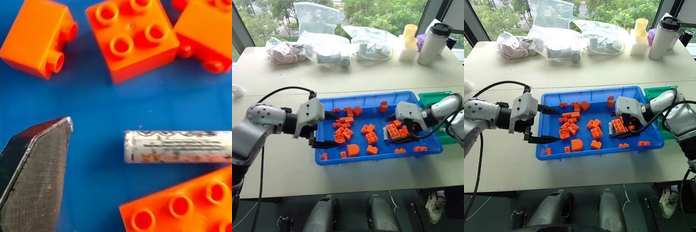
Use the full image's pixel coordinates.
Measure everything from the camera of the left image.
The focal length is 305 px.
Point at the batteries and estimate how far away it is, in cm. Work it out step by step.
Location: (182, 146)
Edge pixels: (182, 131), (182, 162)
Apparent span = 162 - 131 = 31 px
True span: about 1.3 cm
Distance from the camera = focal length * true span / apparent span = 305 * 1.3 / 31 = 12.8 cm
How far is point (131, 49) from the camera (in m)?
0.12
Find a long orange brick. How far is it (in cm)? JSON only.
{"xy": [204, 214], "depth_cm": 11.7}
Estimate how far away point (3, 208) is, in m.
0.06
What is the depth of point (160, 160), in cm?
12.3
